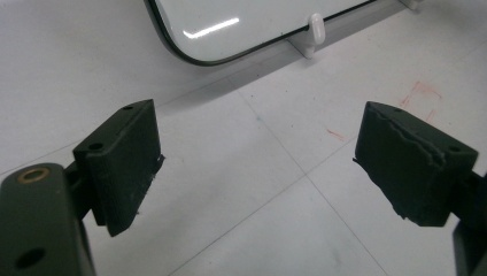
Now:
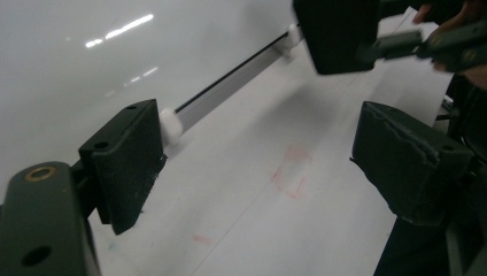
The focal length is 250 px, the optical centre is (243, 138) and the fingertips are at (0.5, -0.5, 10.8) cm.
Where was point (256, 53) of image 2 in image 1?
out of view
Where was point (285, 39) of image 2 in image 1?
out of view
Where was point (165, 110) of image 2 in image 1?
[316, 15]
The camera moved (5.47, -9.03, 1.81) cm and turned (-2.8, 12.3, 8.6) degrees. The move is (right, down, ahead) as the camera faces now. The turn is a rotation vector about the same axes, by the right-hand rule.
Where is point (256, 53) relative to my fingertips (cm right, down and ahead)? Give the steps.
Same point in image 1: out of view, so can't triangulate
Depth ~ 23.7 cm
Right of the camera = (x - centre x) * depth / focal length = (256 - 243) * 23.7 / 250 = 1.2 cm
Down from the camera = (y - centre y) * depth / focal length = (53 - 138) * 23.7 / 250 = -8.1 cm
From the fingertips = (right, down, depth) - fingertips = (1.2, -8.1, 23.7) - (0.5, -0.5, 10.8) = (0.7, -7.6, 12.9) cm
Would the fingertips close on that exact spot? no
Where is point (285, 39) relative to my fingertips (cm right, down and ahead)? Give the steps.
Same point in image 1: out of view, so can't triangulate
Depth ~ 27.2 cm
Right of the camera = (x - centre x) * depth / focal length = (285 - 243) * 27.2 / 250 = 4.6 cm
Down from the camera = (y - centre y) * depth / focal length = (39 - 138) * 27.2 / 250 = -10.8 cm
From the fingertips = (right, down, depth) - fingertips = (4.6, -10.8, 27.2) - (0.5, -0.5, 10.8) = (4.1, -10.3, 16.4) cm
Would the fingertips close on that exact spot? no
